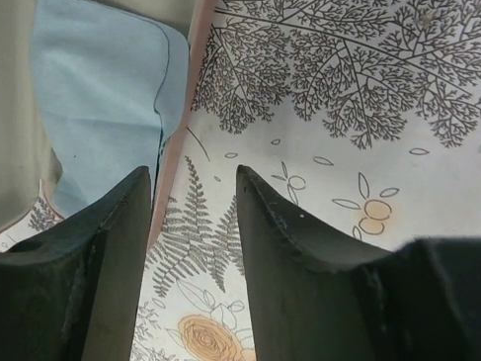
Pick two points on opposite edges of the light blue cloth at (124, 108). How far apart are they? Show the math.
Real size: about 6.7 cm
Edges: (37, 100), (181, 114)
Size in pixels = sqrt((181 - 37)^2 + (114 - 100)^2) = 145 px
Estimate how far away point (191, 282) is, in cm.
21.0
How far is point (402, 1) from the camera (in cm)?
11.9
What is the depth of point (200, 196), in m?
0.18
